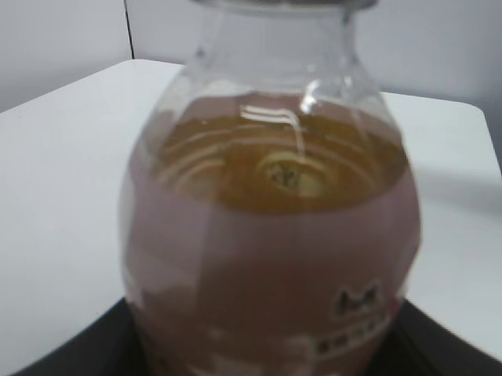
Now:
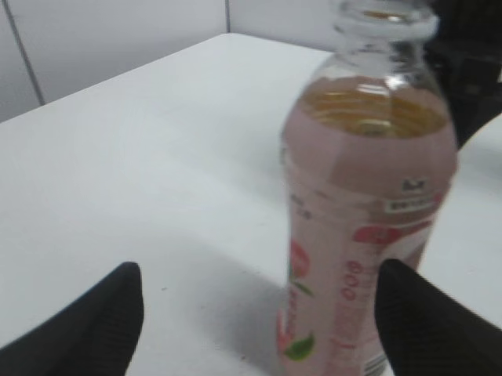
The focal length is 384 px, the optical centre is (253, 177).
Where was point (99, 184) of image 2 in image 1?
out of view
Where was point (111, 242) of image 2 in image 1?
out of view
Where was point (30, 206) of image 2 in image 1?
out of view
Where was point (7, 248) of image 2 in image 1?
out of view
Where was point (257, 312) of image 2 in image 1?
out of view
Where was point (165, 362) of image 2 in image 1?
out of view
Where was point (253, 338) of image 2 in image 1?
out of view
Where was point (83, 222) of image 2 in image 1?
out of view
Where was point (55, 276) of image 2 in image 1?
out of view
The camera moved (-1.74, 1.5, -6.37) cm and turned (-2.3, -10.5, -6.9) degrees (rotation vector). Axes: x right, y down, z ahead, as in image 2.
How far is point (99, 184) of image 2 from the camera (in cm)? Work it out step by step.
In image 1: out of view, so can't triangulate
Estimated depth ~ 36.1 cm
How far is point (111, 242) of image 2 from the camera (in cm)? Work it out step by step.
In image 1: out of view, so can't triangulate
Estimated depth ~ 30.5 cm
